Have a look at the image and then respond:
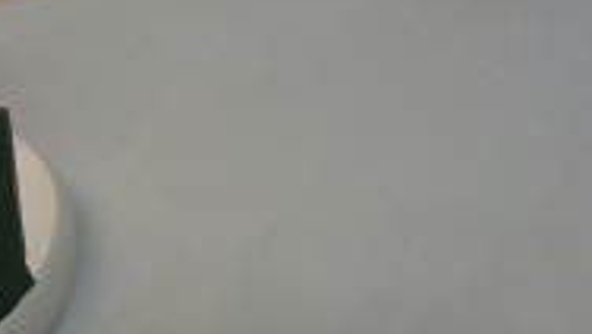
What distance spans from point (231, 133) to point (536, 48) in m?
0.157

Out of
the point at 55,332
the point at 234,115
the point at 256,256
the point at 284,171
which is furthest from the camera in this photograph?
the point at 234,115

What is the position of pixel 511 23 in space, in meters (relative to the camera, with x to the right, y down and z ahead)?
(0.110, -0.073, 0.345)

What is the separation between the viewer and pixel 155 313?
23.0 cm

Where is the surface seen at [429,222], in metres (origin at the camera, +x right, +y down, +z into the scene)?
(0.050, 0.020, 0.258)

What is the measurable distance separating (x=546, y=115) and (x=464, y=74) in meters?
0.041

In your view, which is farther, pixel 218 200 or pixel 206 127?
pixel 206 127

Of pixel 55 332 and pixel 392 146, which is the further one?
pixel 392 146

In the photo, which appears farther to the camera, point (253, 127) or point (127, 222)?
point (253, 127)

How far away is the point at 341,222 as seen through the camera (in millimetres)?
257

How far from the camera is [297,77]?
1.028 ft

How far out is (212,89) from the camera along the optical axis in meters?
0.306

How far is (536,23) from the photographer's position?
13.58 inches

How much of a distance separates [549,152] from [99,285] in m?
0.184

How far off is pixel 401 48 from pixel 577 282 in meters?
0.138

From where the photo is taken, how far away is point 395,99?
0.996 ft

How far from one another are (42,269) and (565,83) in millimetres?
237

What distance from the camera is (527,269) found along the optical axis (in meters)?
0.245

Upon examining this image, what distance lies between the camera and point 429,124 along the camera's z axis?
0.964ft

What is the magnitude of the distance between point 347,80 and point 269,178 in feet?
0.225

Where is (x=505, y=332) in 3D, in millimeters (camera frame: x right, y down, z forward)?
(68, 54, 228)

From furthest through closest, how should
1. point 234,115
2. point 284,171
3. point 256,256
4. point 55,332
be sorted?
1. point 234,115
2. point 284,171
3. point 256,256
4. point 55,332

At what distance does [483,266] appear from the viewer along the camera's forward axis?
246 mm
